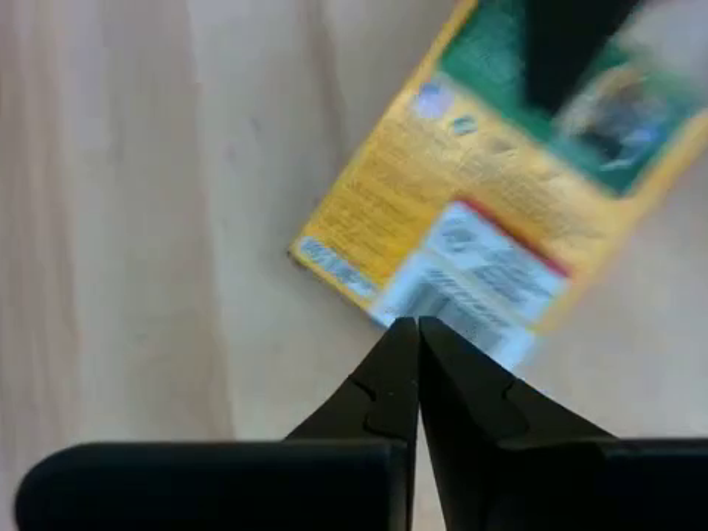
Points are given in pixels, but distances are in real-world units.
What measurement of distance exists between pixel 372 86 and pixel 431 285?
0.070 meters

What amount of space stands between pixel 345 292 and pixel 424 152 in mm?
45

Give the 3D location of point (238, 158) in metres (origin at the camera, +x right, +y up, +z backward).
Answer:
(-0.036, 0.034, -0.154)

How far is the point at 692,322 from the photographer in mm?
142

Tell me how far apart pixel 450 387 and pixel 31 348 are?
13.1cm

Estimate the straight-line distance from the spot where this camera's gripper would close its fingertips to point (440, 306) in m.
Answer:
0.025

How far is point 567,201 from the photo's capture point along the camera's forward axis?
12.4 centimetres

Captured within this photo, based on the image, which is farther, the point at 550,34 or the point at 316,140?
the point at 316,140

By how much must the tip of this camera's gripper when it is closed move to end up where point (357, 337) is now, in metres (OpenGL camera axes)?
(-0.015, -0.004, -0.036)

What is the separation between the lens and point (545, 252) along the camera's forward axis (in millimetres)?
126

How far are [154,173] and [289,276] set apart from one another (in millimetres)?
54

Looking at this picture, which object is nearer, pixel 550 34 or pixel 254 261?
pixel 550 34

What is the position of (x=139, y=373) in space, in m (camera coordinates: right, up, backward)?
(-0.063, -0.032, -0.145)

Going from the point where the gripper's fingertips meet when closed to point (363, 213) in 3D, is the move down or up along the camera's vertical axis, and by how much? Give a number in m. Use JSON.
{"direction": "up", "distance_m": 0.033}

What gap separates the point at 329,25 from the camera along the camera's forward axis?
0.527 ft

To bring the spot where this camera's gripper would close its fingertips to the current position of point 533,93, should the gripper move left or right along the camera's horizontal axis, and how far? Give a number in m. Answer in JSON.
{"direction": "right", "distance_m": 0.029}

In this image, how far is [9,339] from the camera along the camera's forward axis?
0.484 ft

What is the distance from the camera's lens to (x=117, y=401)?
0.472 feet

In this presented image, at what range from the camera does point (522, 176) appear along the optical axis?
125 mm

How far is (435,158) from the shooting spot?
0.129 metres

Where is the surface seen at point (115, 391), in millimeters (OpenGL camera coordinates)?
(-70, -37, -144)

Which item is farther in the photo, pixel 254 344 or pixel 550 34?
pixel 254 344

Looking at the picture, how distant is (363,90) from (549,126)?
0.205 ft

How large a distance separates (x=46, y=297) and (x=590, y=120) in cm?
16.3

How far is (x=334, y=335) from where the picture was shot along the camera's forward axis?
0.145 metres
